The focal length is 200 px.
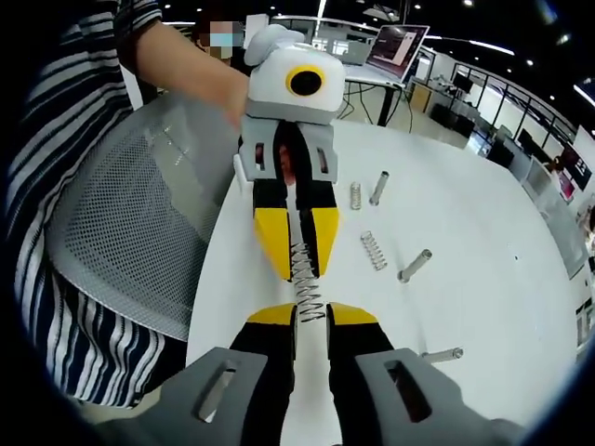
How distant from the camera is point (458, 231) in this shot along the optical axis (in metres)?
0.27

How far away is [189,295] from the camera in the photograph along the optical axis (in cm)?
19.1

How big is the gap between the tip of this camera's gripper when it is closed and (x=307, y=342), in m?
0.07

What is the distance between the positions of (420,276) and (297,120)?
227 millimetres

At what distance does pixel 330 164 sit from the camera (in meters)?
0.15

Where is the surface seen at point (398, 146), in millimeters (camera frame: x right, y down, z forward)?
(248, -195, 452)

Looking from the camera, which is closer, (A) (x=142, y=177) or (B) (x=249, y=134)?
(B) (x=249, y=134)

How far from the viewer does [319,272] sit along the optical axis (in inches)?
4.91

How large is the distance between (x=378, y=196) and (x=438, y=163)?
0.32m

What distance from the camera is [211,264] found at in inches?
8.15

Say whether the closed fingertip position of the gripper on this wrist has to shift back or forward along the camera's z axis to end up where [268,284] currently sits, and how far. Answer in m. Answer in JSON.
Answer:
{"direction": "forward", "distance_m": 0.074}

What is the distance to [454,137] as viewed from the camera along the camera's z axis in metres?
3.19

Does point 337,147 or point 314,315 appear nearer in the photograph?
point 314,315

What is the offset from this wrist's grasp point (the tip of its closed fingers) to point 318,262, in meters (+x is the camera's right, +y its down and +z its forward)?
(0.005, -0.034, 0.000)

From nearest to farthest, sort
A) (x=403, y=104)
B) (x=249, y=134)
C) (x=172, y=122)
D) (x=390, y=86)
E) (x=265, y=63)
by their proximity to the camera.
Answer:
1. (x=265, y=63)
2. (x=249, y=134)
3. (x=172, y=122)
4. (x=390, y=86)
5. (x=403, y=104)

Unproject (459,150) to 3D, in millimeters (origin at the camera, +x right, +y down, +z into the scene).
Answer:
(591, -264, 542)

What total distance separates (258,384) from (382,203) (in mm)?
297

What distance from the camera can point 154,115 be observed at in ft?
0.62

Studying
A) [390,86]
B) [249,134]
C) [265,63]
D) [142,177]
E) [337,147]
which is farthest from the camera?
[390,86]

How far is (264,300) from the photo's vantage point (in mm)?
187

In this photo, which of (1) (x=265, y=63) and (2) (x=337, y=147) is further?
(2) (x=337, y=147)

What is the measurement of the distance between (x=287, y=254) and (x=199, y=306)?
0.440 feet

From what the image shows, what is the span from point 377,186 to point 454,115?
5214 millimetres

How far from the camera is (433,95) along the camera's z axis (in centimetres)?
327.6

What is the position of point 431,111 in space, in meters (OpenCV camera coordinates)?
(3.164, -2.693, 3.586)

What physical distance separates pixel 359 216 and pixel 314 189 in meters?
0.15

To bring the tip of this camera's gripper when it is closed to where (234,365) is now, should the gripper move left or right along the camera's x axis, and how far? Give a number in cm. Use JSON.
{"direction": "left", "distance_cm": 2.8}
